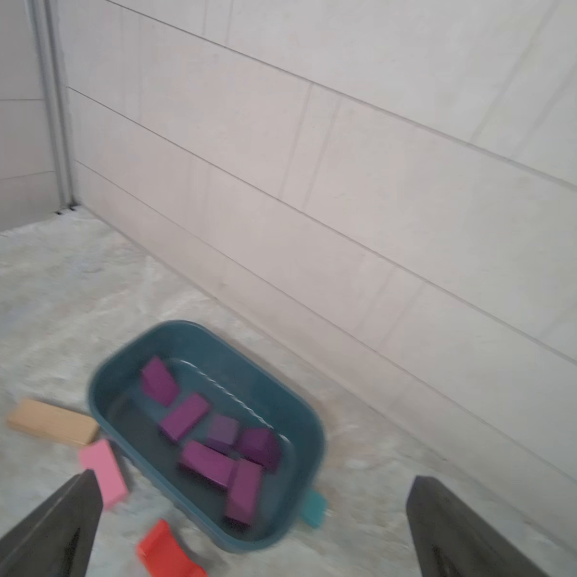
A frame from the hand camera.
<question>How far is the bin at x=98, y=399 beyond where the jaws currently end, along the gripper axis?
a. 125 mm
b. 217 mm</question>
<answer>b</answer>
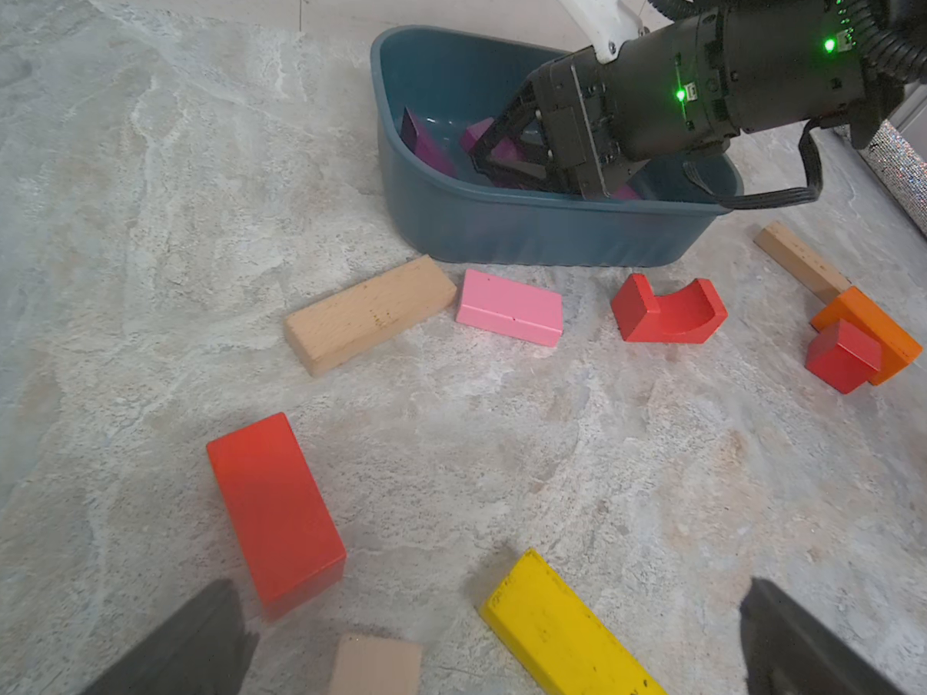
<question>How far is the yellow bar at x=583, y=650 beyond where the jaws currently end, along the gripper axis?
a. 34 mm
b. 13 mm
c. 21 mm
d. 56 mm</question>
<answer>d</answer>
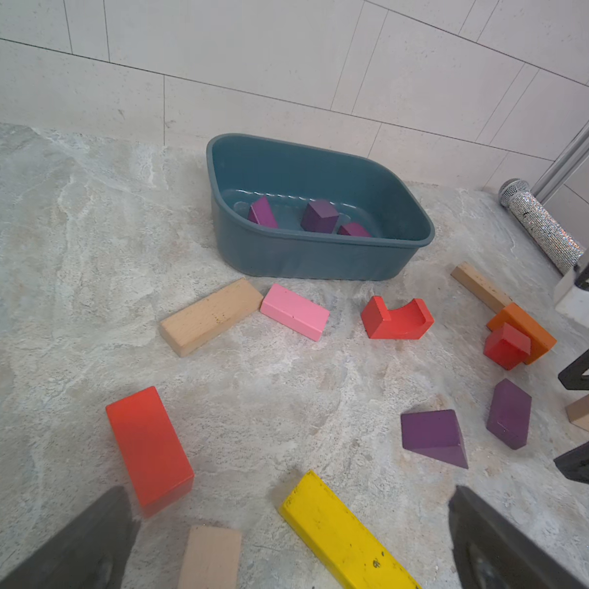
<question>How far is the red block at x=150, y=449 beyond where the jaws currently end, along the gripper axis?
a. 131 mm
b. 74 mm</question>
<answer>b</answer>
